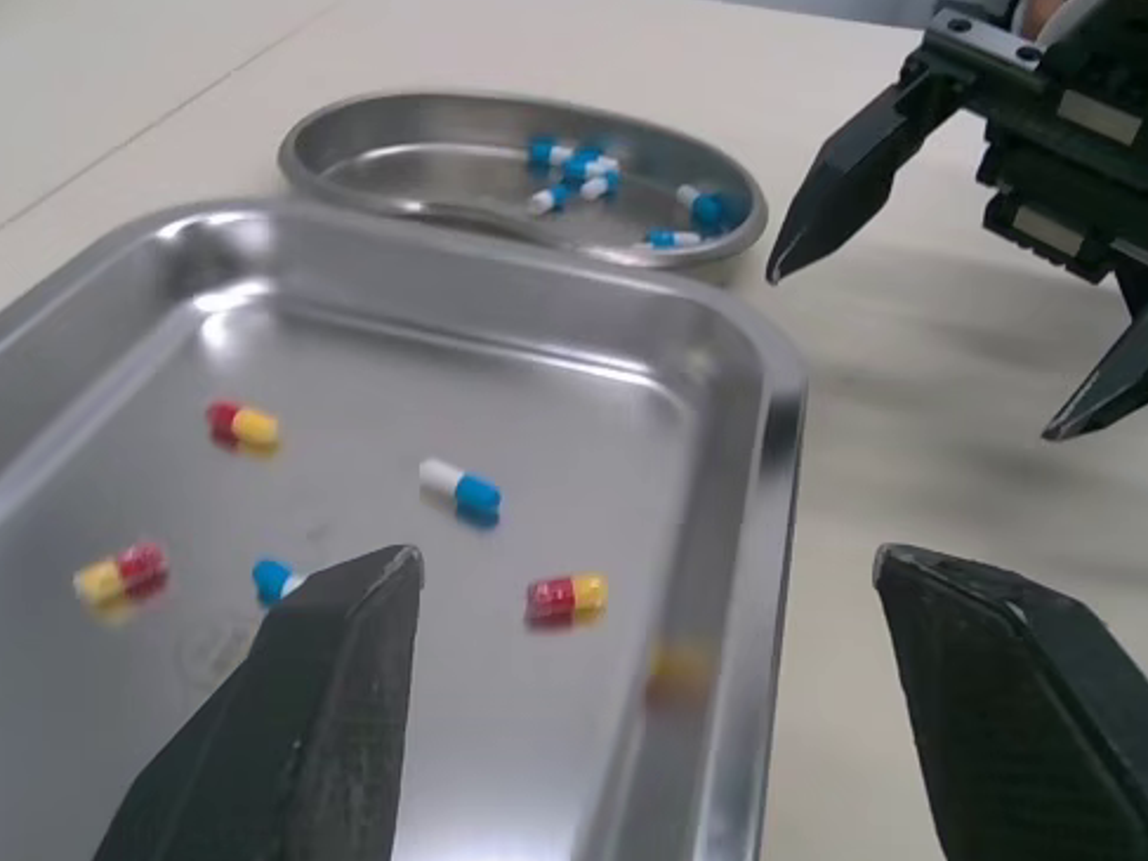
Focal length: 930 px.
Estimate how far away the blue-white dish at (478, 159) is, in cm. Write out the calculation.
Real size ≈ 17.8 cm
Edges: (300, 122), (768, 220)
Apparent size = √((768 − 300)² + (220 − 122)²) = 478 px
Distance = focal length × real size ÷ apparent size = 930 × 17.8 ÷ 478 = 34.6 cm
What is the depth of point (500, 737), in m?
0.186
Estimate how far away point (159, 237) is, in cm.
28.3
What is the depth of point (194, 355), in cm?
27.6
